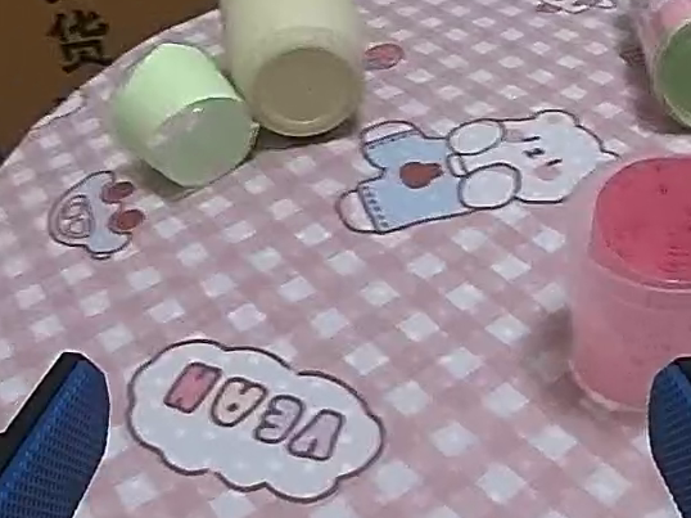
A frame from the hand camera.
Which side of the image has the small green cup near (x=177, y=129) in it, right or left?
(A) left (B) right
A
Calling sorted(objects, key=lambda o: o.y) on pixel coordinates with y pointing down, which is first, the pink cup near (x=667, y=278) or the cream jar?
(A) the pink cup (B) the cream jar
B
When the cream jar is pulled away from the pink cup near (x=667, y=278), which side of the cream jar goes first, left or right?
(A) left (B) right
A
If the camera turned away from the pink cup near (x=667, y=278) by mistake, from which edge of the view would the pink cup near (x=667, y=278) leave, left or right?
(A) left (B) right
B
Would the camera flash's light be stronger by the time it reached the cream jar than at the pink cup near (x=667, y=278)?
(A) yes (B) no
B
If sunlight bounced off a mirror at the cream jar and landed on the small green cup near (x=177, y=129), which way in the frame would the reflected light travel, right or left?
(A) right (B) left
B
